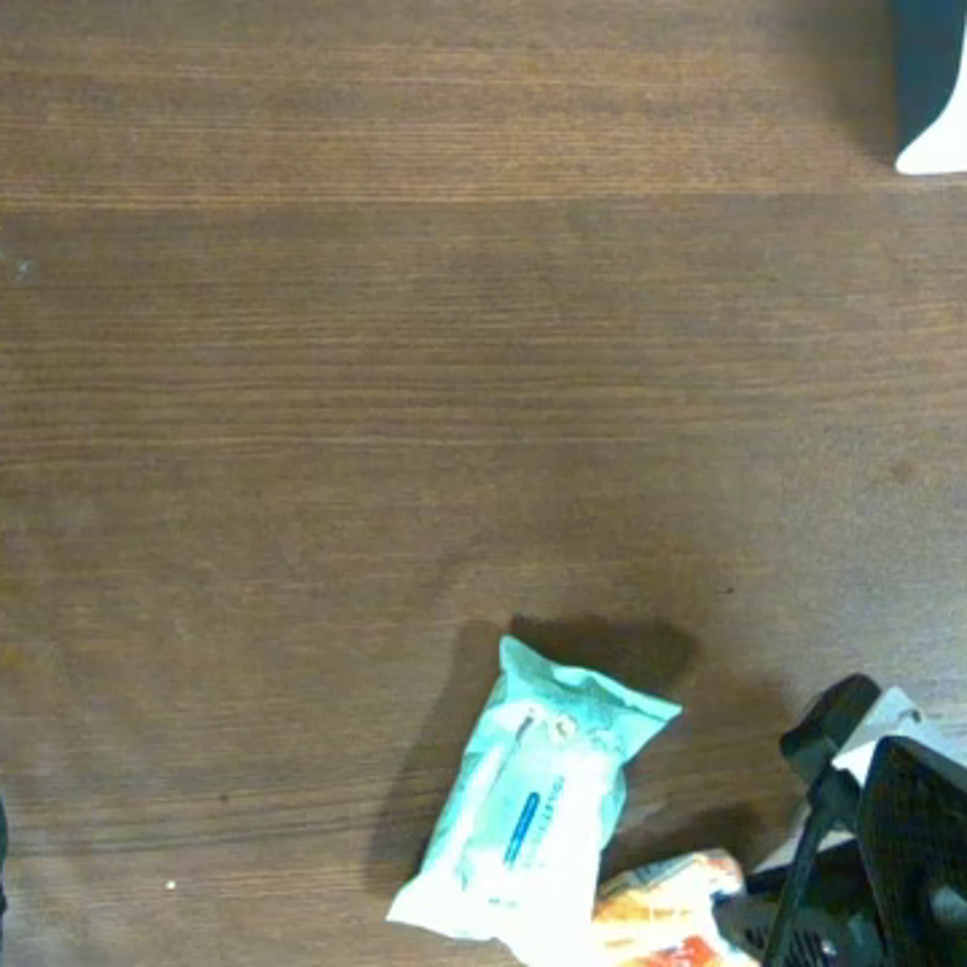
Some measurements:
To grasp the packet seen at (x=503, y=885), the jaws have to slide right.
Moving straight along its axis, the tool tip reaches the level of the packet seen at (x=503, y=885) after 17.1 centimetres.
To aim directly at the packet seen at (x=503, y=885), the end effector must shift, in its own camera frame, down.
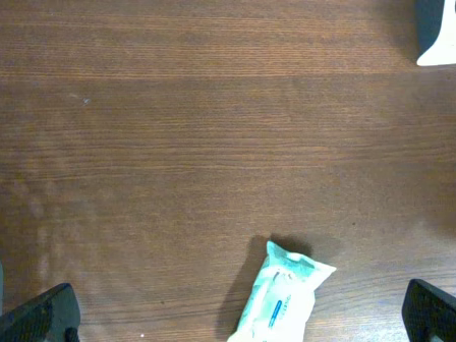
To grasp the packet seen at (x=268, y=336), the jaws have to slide right.
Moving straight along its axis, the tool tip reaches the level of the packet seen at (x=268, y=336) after 17.0 centimetres.
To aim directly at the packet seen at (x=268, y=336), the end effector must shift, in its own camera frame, down.
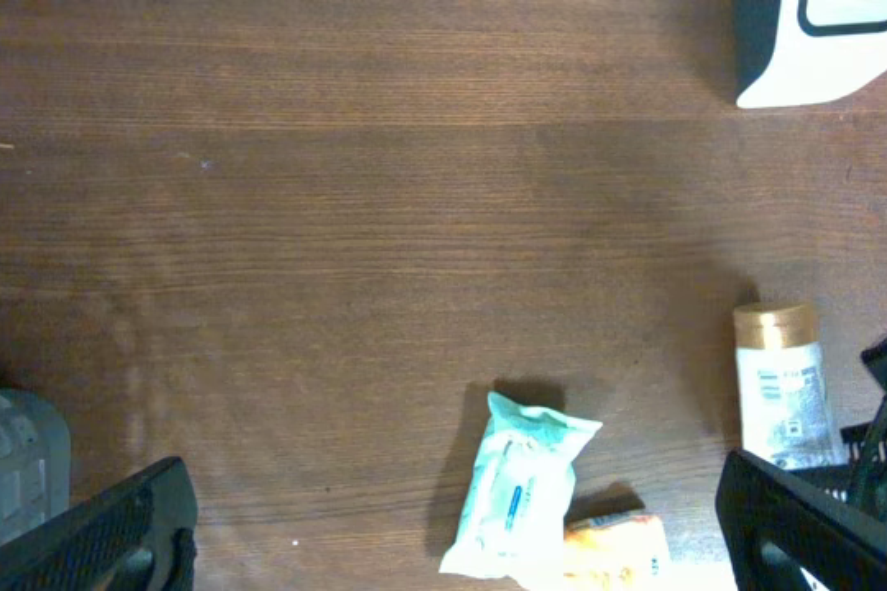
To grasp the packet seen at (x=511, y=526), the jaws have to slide right.
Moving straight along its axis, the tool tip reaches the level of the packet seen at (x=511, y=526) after 17.5 centimetres.
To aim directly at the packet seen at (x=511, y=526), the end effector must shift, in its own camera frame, down.
